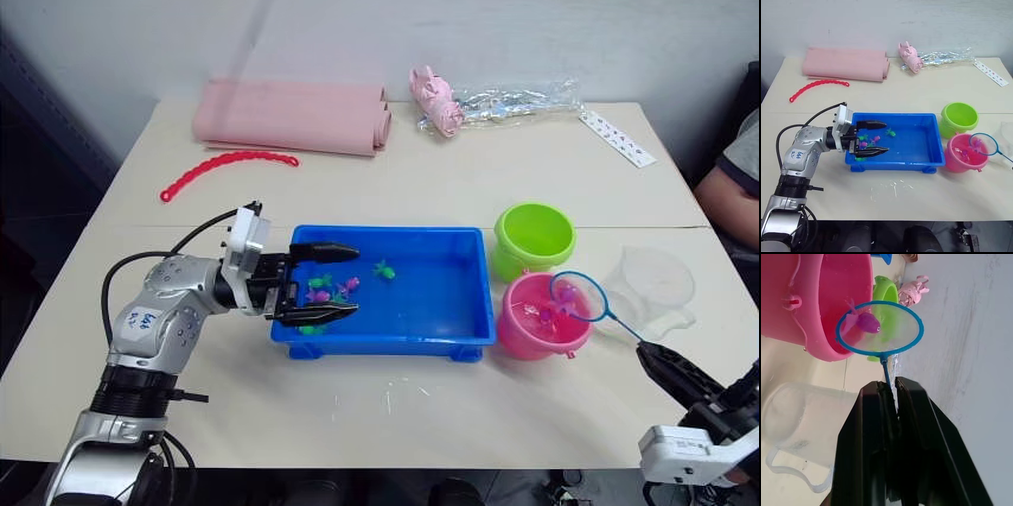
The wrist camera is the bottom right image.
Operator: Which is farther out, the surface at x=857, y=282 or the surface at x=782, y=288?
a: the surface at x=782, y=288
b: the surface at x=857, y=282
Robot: b
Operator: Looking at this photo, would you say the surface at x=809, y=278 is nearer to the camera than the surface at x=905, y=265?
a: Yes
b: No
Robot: a
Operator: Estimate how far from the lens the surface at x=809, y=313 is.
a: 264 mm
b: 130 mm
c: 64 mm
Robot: b
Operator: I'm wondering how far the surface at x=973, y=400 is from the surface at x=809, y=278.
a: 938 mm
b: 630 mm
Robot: b
